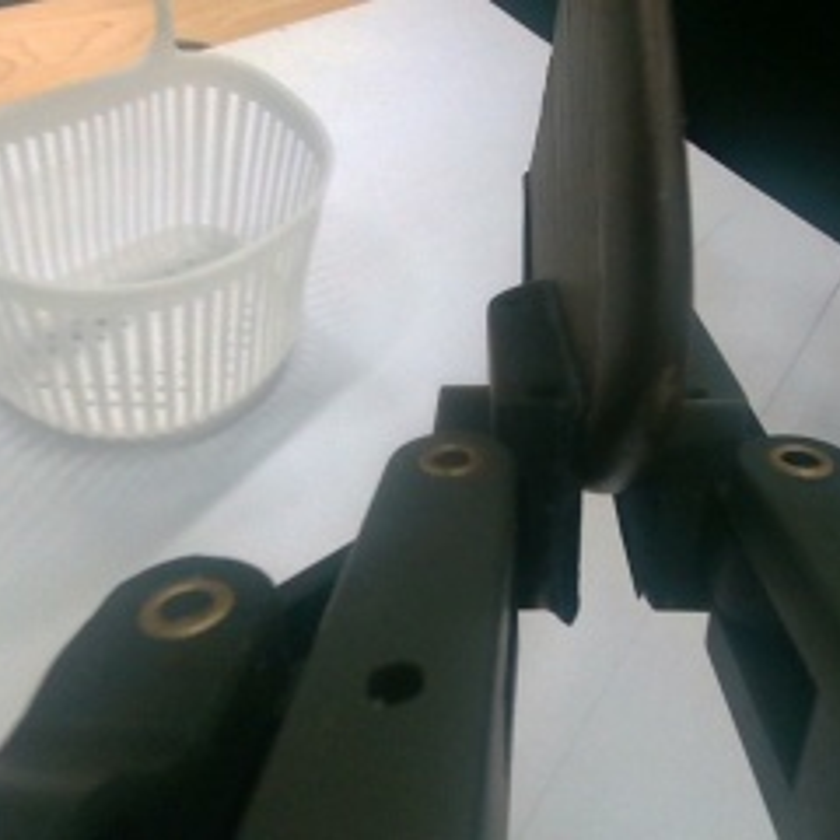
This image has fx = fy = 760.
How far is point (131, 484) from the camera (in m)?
0.280
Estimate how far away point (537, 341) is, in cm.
10.3
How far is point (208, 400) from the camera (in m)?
0.290
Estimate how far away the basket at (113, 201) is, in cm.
27.6
